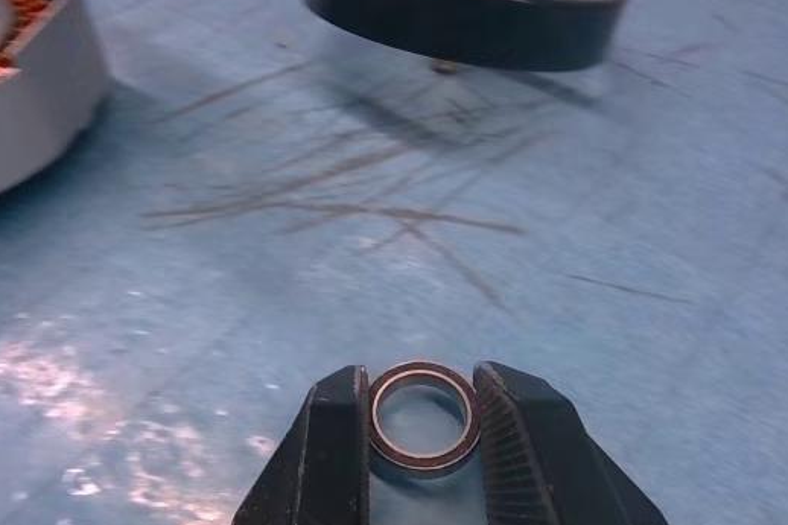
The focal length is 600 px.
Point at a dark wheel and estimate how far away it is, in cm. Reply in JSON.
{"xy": [464, 8], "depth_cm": 13.0}
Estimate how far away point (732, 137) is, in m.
0.159
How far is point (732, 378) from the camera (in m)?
0.116
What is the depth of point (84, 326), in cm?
12.2
